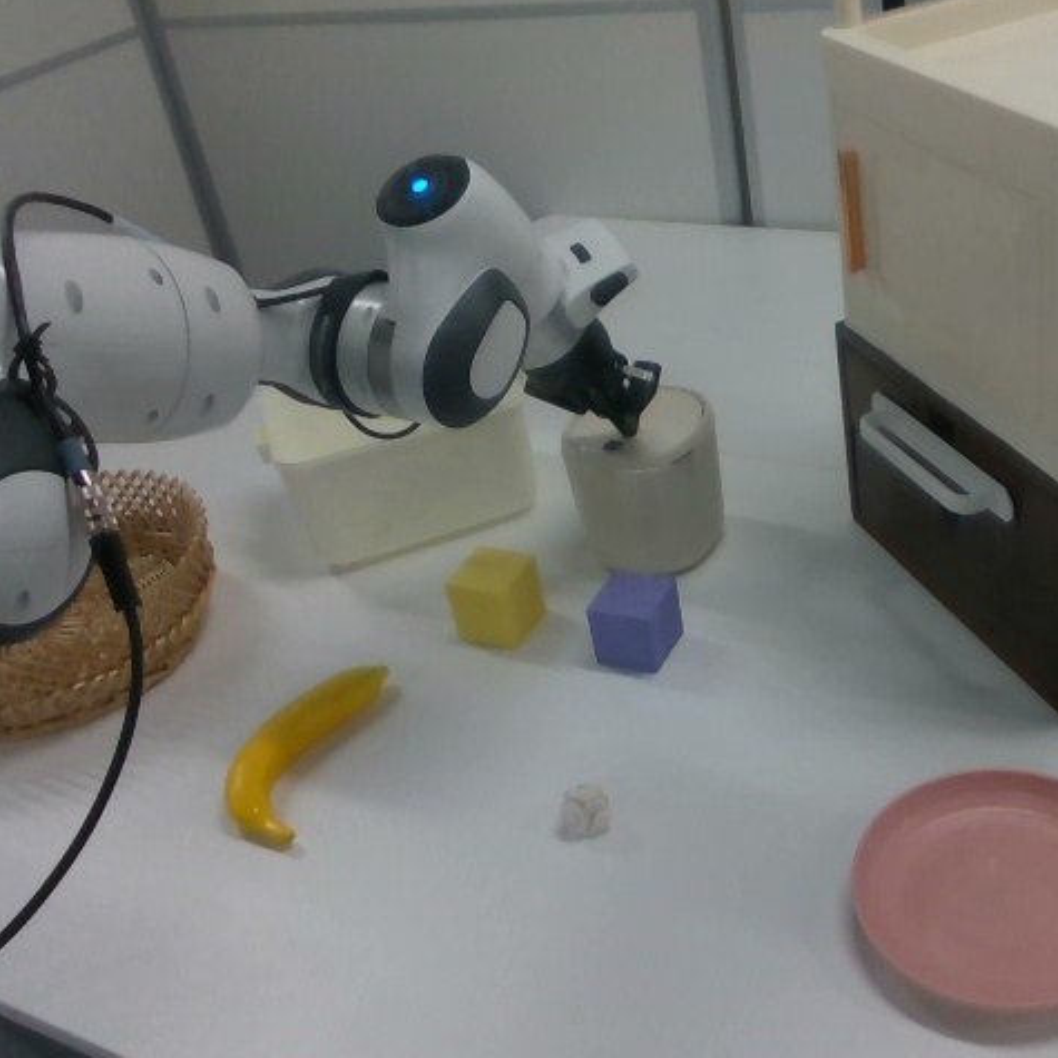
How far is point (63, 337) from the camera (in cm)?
64.3
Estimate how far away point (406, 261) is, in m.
0.905
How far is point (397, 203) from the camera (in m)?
0.910
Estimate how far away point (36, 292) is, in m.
0.636
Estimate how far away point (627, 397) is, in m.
1.168
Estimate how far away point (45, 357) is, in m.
0.638
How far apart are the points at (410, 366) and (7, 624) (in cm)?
36.8
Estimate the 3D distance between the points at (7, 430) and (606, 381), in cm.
58.5
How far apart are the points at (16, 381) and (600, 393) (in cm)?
56.4
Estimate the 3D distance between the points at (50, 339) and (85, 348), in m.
0.018
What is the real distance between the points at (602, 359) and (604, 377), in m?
0.027
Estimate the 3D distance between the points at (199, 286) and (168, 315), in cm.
2.8
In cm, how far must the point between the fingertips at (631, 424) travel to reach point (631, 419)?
2.7
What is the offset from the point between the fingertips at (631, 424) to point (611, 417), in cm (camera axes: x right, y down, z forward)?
-1.6, -0.3, -3.4
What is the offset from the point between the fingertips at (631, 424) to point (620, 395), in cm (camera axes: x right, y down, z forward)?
-0.7, -2.2, -4.6
